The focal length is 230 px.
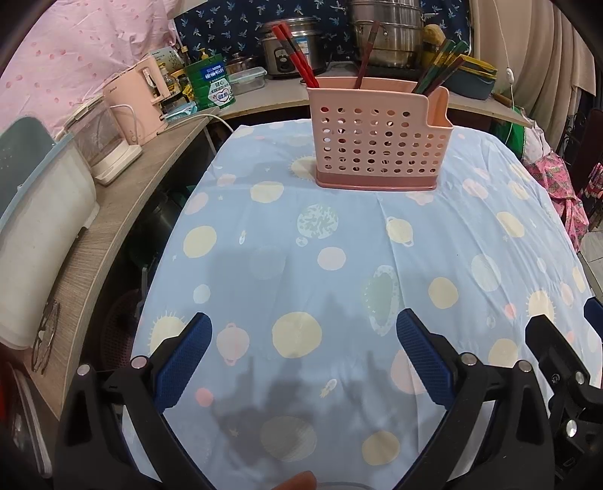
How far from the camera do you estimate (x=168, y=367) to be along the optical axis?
0.065 m

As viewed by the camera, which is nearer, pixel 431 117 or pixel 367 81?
pixel 367 81

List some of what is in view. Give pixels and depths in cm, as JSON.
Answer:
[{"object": "pink electric kettle", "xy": [141, 101], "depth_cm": 44.0}, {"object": "dark brown chopstick", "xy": [367, 52], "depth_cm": 21.0}]

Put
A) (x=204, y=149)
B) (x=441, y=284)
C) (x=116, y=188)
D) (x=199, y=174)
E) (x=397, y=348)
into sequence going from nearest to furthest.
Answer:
(x=397, y=348), (x=441, y=284), (x=116, y=188), (x=204, y=149), (x=199, y=174)

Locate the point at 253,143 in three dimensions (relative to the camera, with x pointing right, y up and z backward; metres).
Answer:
(-0.098, 0.205, -0.434)

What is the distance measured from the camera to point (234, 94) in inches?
26.99

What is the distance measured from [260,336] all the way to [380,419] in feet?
0.456

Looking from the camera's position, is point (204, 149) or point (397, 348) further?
point (204, 149)

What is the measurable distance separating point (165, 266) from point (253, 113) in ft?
1.659

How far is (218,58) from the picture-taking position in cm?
49.7

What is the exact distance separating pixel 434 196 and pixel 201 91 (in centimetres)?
69.1

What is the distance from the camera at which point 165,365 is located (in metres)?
0.064

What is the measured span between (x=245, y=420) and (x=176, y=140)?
56.3cm

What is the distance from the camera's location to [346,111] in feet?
0.749

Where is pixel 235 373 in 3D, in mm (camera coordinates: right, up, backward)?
(-64, -123, -191)

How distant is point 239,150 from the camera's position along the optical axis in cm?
42.4

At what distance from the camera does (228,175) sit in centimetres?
37.1

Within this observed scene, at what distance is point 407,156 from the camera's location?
0.872 ft
